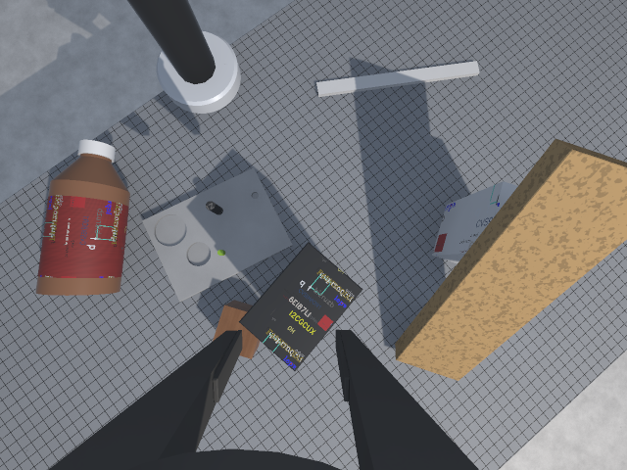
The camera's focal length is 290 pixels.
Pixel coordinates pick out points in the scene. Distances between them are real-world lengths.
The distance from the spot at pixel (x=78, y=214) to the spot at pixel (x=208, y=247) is 116 mm.
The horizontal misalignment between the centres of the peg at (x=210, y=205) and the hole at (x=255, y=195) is 43 mm.
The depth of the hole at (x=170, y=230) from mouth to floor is 3 mm.
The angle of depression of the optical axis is 84°.
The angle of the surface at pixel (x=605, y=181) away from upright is 47°.
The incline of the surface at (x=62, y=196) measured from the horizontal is 6°.
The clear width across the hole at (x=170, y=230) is 35 mm.
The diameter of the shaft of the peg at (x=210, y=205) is 9 mm.
